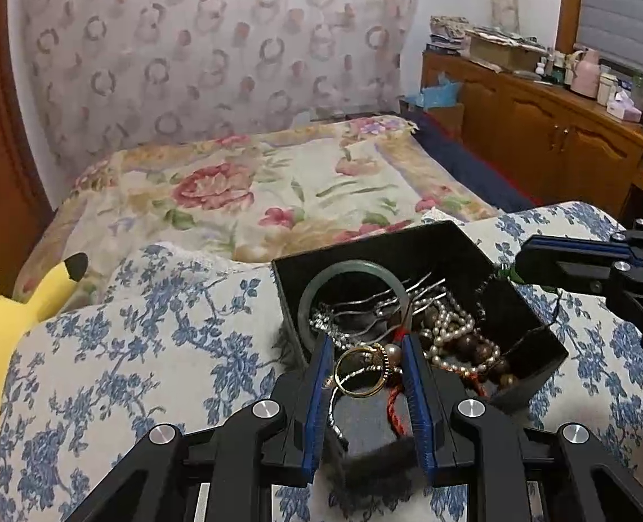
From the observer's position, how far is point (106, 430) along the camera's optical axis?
0.179 m

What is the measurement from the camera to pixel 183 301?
261mm

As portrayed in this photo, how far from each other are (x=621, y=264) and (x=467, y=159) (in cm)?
109.5

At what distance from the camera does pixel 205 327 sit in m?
0.246

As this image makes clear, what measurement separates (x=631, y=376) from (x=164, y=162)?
4.384 ft

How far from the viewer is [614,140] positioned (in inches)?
34.97

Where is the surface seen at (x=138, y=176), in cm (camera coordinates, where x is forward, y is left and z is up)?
(104.9, 63.6, 28.1)

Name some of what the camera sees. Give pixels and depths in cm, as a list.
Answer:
- blue-flowered cover [143, 352]: 22.7 cm

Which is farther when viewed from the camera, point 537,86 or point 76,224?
point 537,86

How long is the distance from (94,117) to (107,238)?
1.319 metres

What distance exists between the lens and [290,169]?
1.056 metres

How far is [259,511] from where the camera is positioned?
0.053 metres

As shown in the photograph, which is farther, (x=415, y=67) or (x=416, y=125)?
(x=415, y=67)

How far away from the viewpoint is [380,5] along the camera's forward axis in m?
1.597

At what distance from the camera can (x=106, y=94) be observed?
1.501 metres

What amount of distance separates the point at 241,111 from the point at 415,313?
1930 mm

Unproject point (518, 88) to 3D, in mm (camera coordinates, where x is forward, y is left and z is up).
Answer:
(1280, -894, 820)

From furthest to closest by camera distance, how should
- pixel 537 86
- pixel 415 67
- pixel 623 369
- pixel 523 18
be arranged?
pixel 415 67, pixel 523 18, pixel 537 86, pixel 623 369
